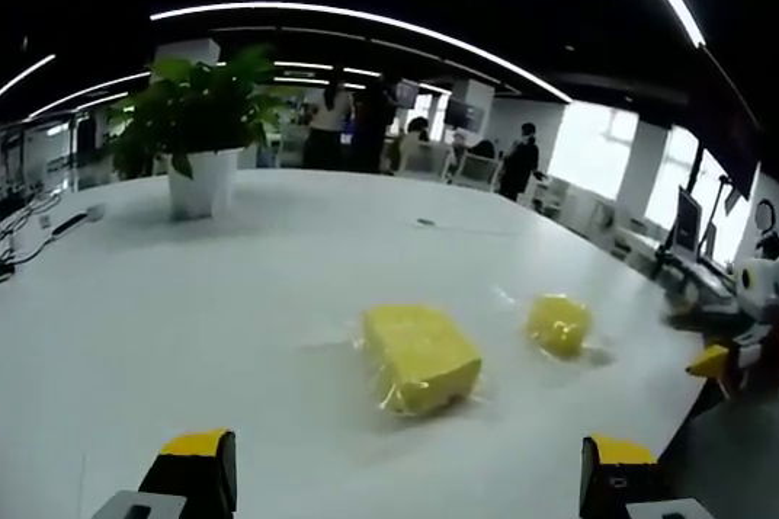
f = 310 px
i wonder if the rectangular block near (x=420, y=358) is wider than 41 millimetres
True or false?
true
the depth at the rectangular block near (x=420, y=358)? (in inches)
8.5
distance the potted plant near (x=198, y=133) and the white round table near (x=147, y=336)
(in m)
0.366
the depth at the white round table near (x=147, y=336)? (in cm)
20.9
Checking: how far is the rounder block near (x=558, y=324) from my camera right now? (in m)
0.313
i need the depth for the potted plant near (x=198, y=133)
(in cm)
37.1
